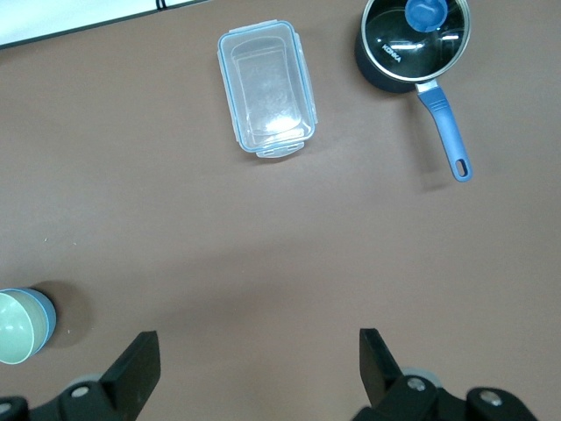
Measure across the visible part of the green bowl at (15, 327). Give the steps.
Real size ≈ 11.9 cm
Edges: (28, 288), (28, 358)
Apparent size = 358 - 288 = 70 px
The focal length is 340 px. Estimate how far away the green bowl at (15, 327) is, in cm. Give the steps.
Distance from the camera = focal length * real size / apparent size = 340 * 11.9 / 70 = 57.8 cm
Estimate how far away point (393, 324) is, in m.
0.652
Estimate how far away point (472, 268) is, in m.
0.641
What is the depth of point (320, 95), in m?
0.631
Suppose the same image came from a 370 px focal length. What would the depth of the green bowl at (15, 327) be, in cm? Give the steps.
Distance from the camera = focal length * real size / apparent size = 370 * 11.9 / 70 = 62.9 cm
